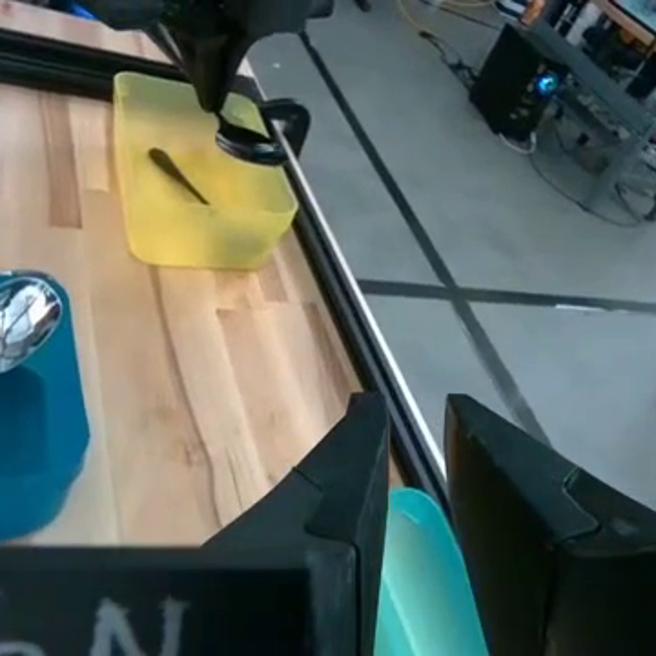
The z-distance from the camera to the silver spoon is 0.303 m.
